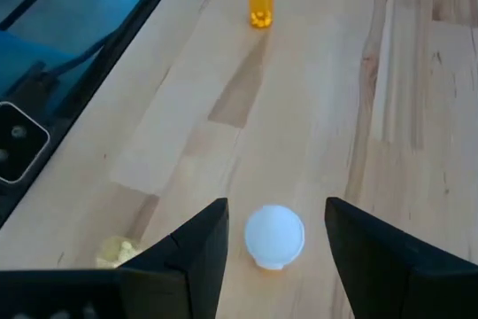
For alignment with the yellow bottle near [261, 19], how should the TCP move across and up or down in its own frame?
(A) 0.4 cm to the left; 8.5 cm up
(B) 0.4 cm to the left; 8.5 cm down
A
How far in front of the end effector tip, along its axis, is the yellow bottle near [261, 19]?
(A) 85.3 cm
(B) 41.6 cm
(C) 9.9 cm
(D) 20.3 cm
D
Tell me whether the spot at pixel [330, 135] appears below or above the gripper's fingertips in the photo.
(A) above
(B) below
A
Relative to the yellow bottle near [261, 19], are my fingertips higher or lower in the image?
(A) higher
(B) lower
B
